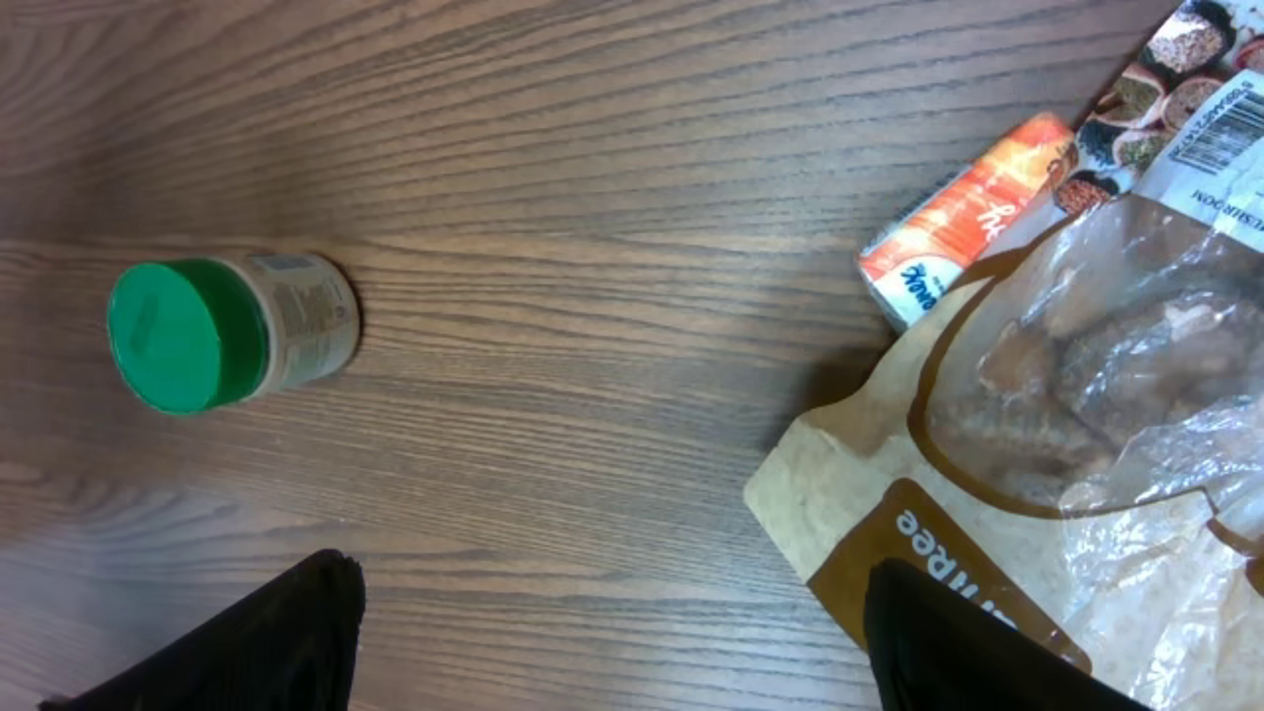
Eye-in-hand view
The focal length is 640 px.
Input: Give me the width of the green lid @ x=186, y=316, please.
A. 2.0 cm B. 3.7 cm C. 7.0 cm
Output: C.
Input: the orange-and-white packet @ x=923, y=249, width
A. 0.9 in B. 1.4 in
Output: A.
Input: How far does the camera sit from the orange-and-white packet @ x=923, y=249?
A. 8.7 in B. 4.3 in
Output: A.
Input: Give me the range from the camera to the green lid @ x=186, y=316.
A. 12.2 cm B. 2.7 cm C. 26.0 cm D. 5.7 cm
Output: C.
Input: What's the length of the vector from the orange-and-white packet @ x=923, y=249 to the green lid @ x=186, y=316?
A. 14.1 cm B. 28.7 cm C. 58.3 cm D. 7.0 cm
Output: B.
